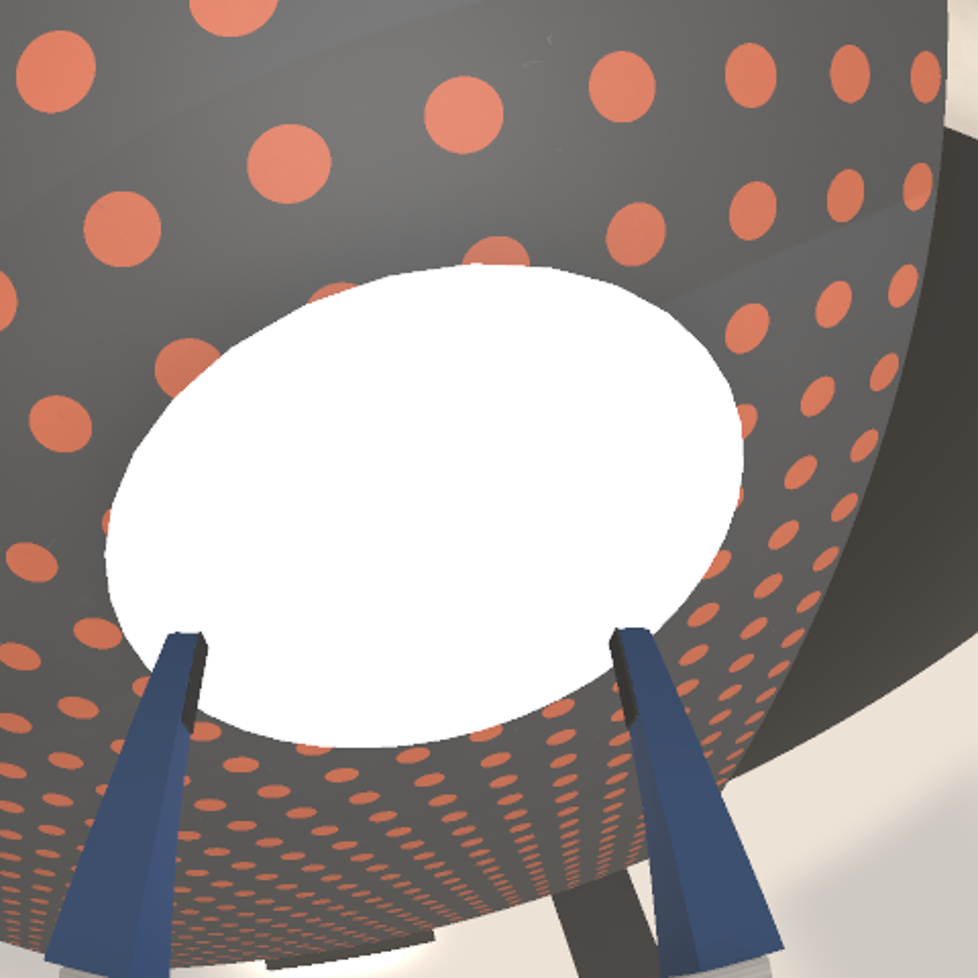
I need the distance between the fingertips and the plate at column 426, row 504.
2.1 in.
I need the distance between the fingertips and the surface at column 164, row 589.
2.9 in.
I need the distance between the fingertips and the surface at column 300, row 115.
4.3 in.
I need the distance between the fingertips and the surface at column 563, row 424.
2.9 in.
